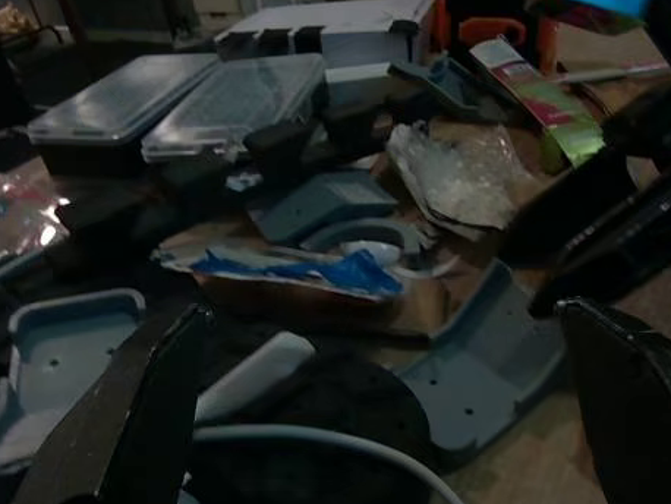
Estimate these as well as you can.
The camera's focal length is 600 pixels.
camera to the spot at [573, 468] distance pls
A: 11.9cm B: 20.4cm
B
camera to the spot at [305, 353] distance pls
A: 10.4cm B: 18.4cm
B
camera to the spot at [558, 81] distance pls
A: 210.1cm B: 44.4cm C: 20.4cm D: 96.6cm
B
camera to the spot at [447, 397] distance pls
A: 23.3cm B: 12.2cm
A
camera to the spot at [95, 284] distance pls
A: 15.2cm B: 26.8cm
B
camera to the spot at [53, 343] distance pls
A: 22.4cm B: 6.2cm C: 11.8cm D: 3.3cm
A
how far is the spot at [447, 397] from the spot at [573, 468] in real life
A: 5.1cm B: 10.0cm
A
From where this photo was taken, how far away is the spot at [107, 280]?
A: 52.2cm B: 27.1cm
B
